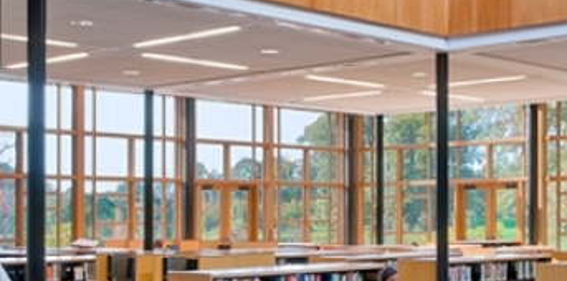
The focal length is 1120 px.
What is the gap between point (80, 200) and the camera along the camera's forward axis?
70.1ft

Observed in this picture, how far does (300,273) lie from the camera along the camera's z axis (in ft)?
42.2

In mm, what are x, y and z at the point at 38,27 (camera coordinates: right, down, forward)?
(-2078, -963, 9563)

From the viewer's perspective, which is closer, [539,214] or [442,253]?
[442,253]

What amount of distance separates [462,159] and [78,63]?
38.2 ft

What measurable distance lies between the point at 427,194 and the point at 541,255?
26.4 feet

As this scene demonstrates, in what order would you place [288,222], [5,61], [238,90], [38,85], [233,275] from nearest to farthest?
[38,85] → [233,275] → [5,61] → [238,90] → [288,222]

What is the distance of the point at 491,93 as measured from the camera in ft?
63.5

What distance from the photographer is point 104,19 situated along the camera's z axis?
1160 cm

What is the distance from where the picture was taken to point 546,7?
1247 centimetres

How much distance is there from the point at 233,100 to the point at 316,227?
19.6 ft

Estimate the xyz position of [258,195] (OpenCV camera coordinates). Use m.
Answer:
(-0.54, 1.21, 24.53)

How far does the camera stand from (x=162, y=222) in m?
22.5

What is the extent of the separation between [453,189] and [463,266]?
9999 millimetres

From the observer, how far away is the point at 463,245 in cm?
2181

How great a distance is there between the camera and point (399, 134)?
85.4ft

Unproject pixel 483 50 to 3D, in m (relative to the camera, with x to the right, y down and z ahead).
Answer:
(2.47, -1.11, 13.76)

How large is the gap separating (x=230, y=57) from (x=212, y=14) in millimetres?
3535

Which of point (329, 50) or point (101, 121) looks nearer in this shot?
point (329, 50)

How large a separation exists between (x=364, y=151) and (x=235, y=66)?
35.7 feet

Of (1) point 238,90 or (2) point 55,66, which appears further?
(1) point 238,90

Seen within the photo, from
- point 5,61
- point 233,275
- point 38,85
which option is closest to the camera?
point 38,85

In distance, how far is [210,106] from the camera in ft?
77.8
